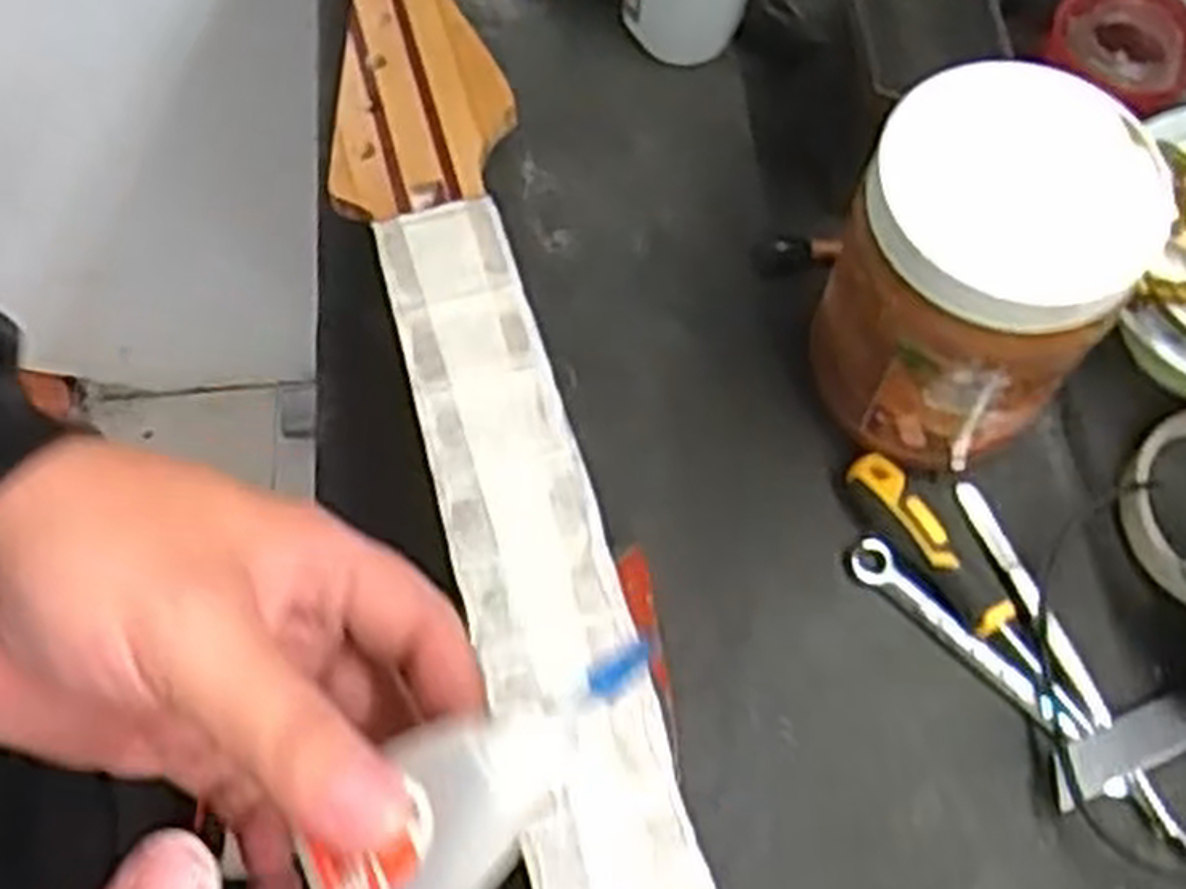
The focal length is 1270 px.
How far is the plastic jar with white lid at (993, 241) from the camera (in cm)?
47.3
